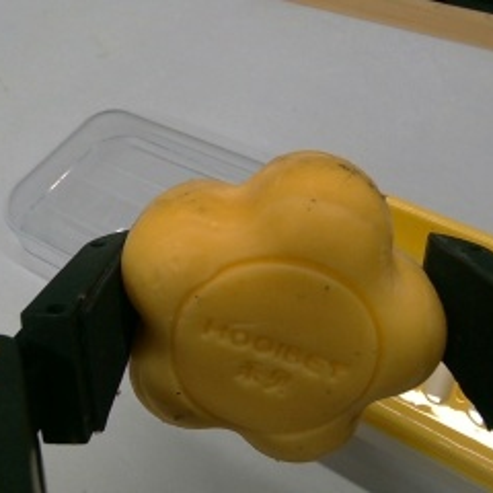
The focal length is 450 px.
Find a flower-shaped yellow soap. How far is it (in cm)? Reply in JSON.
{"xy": [292, 331], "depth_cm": 7.3}
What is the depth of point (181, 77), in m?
0.304
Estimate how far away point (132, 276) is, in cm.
7.9
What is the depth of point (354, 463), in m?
0.169
